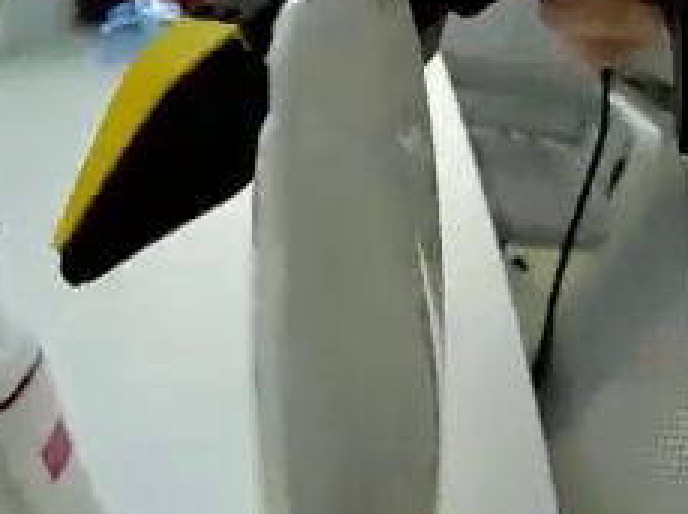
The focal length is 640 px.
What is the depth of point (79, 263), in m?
0.10
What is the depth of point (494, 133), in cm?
141.0
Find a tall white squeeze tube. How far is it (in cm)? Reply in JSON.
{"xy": [344, 178], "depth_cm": 7.0}
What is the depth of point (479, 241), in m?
0.38
